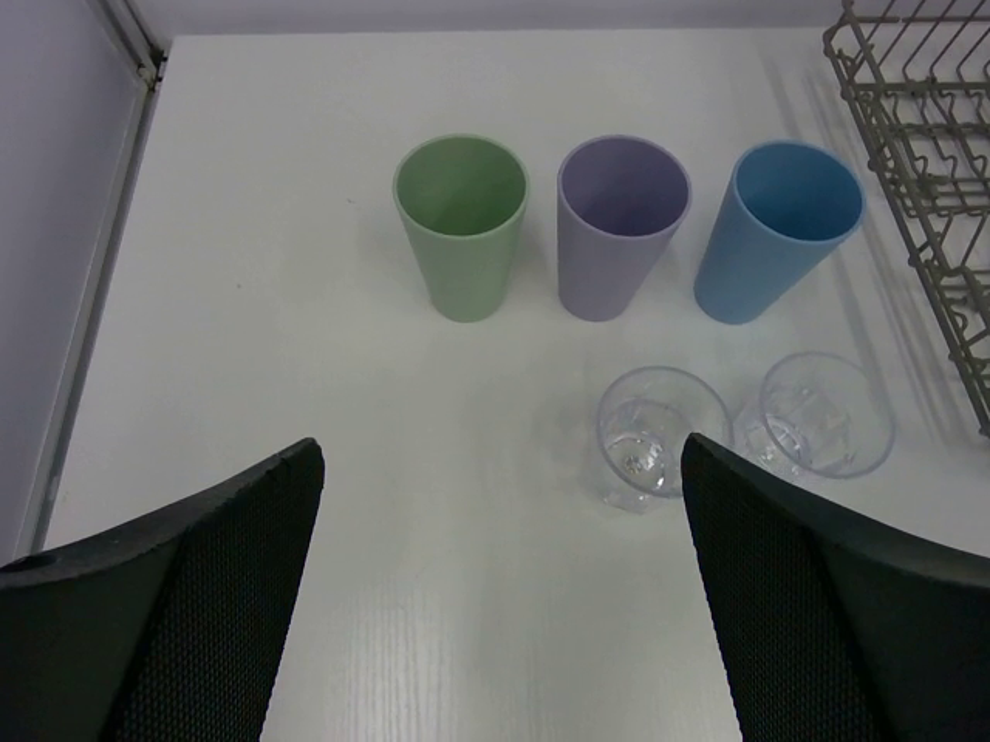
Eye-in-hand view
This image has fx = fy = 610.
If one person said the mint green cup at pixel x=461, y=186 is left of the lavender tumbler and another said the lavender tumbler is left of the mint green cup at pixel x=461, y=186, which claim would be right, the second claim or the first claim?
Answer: the first claim
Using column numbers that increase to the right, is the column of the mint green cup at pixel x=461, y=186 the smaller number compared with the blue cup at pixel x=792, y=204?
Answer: yes
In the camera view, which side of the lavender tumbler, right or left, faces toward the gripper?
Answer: left
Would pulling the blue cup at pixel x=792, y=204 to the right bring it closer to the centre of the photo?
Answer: no
